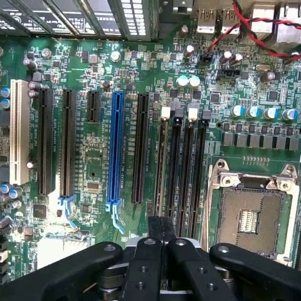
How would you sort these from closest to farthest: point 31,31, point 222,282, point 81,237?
point 222,282, point 31,31, point 81,237

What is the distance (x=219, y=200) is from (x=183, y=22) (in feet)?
0.483

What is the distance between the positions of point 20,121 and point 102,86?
0.233 ft

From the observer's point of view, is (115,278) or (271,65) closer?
(115,278)

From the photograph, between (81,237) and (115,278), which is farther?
(81,237)

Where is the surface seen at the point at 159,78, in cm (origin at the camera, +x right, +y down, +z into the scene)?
(0.7, -5.9, 20.1)

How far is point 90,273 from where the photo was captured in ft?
0.294

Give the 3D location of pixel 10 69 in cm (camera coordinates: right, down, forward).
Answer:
(-11.7, -6.8, 20.1)

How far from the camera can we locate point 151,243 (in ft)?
0.361

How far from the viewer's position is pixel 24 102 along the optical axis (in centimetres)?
19.4

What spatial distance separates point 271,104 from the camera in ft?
0.660

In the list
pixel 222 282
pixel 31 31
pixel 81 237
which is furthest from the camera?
pixel 81 237

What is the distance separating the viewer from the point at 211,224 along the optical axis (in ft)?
0.697

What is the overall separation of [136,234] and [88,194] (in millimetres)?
54

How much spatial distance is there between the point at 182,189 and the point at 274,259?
100 millimetres

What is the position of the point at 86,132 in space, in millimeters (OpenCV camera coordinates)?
(-54, -15, 206)

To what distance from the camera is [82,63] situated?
200mm

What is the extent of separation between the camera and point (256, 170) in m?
0.207

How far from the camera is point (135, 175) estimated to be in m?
0.201

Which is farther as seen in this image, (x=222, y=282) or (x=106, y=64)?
(x=106, y=64)

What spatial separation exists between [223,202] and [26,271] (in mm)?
190

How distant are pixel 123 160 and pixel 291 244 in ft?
0.529

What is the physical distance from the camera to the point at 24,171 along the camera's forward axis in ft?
0.660
